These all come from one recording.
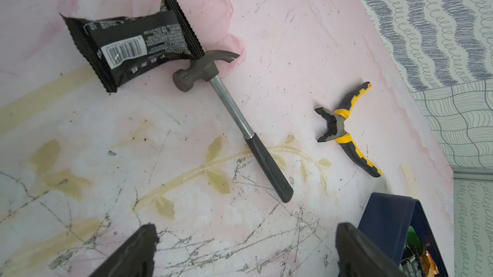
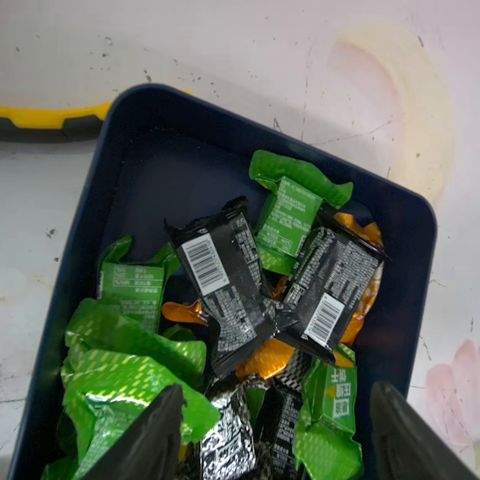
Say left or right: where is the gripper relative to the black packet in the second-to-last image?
Right.

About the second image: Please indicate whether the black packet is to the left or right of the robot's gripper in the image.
Right.

